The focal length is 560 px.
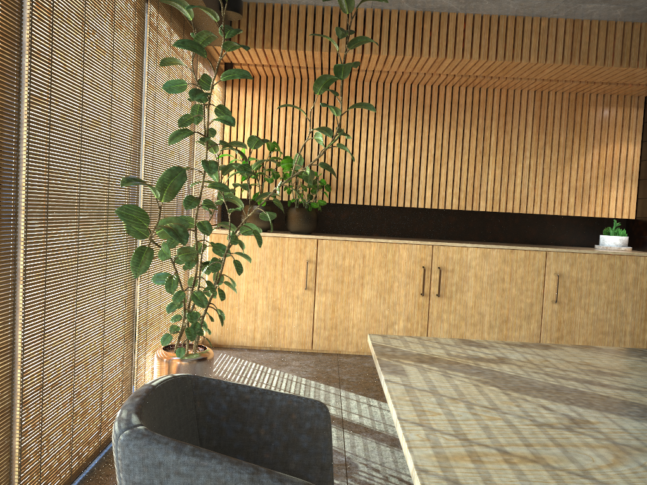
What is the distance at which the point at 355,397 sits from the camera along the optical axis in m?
4.67

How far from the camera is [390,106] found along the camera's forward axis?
6.53 metres

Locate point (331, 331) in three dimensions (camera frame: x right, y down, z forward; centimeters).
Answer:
(8, 96, 606)

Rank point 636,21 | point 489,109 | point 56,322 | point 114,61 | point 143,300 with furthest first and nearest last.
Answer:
point 489,109 → point 636,21 → point 143,300 → point 114,61 → point 56,322

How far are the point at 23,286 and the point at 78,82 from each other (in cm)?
106

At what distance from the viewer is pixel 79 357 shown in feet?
9.70

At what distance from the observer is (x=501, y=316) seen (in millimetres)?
6045

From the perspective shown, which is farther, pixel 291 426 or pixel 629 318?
pixel 629 318

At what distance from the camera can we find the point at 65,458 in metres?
2.85

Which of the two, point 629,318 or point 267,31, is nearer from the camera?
point 267,31

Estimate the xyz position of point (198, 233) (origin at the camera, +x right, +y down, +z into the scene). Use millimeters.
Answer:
(-1241, -94, 5557)

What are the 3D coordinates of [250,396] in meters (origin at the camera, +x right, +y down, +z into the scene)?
(-0.26, 0.55, 2.01)

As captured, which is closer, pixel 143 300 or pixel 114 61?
pixel 114 61

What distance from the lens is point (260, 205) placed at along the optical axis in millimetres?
4078

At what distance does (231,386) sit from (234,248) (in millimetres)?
4083

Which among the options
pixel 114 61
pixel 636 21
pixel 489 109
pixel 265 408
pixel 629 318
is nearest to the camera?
pixel 265 408

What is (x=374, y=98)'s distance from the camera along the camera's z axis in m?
6.53

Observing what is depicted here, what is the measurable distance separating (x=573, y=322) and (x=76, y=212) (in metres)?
5.19

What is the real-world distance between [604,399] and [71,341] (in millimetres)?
2423

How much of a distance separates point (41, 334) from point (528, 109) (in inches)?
227

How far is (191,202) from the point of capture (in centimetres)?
366

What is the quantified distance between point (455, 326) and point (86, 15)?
463 centimetres

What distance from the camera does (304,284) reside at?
6038mm
